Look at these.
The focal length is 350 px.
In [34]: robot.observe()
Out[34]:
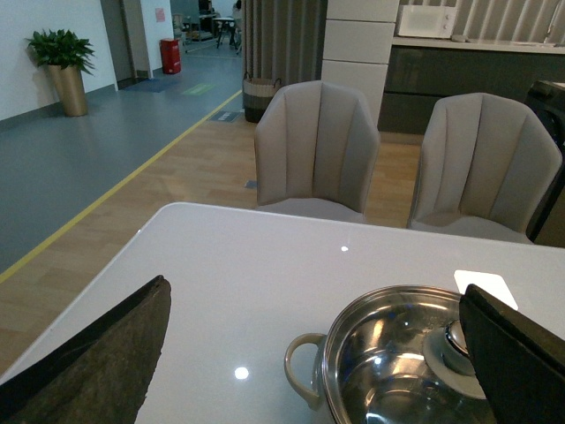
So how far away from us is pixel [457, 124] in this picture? Approx. 129.6 centimeters
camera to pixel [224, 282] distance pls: Approx. 64.3 centimeters
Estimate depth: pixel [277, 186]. Approx. 150.7 centimeters
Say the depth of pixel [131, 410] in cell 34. Approx. 8.2 centimeters
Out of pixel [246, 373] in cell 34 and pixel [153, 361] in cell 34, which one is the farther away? Pixel [246, 373] in cell 34
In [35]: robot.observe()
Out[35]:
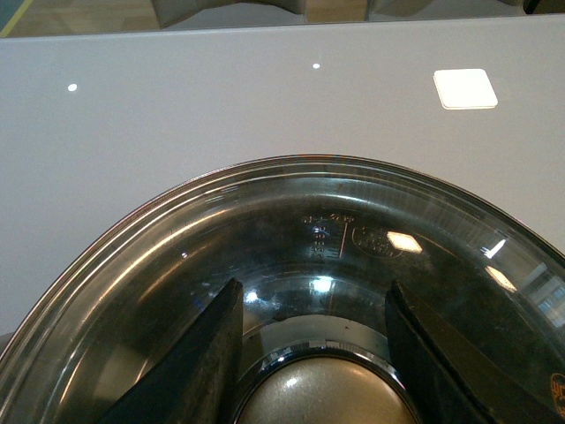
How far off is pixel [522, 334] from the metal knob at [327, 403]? Approx. 11.8 centimeters
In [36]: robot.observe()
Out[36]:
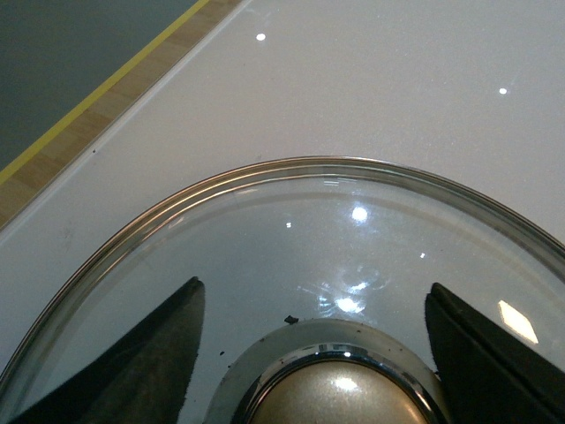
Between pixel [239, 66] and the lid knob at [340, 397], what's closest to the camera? The lid knob at [340, 397]
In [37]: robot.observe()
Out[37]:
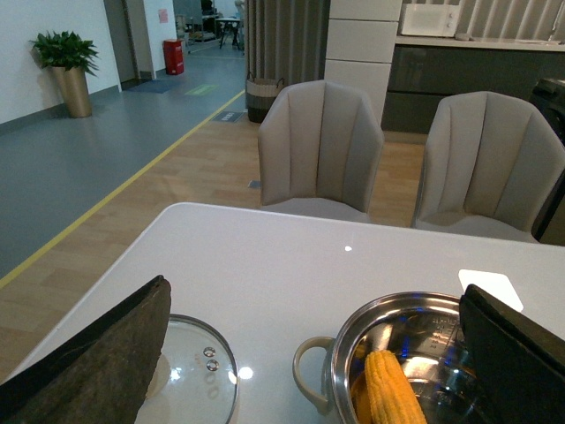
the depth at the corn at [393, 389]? Approx. 33.5 centimeters
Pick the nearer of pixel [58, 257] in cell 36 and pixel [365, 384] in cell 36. Pixel [365, 384] in cell 36
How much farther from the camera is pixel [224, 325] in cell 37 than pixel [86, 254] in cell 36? 38.4 centimeters
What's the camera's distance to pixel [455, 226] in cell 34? Approx. 139.2 centimeters
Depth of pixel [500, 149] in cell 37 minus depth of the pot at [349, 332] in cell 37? Approx. 92.7 centimeters
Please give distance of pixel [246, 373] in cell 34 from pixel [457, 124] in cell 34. Approx. 120.9 centimeters
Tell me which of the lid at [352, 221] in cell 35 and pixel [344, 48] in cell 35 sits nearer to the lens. The lid at [352, 221] in cell 35
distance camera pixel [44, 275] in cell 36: Approx. 16.9 centimeters
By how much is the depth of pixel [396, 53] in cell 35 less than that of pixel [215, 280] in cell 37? 19.1 centimeters
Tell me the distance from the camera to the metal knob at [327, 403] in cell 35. Approx. 7.7 centimeters
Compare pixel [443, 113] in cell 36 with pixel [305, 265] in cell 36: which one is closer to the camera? Pixel [305, 265] in cell 36
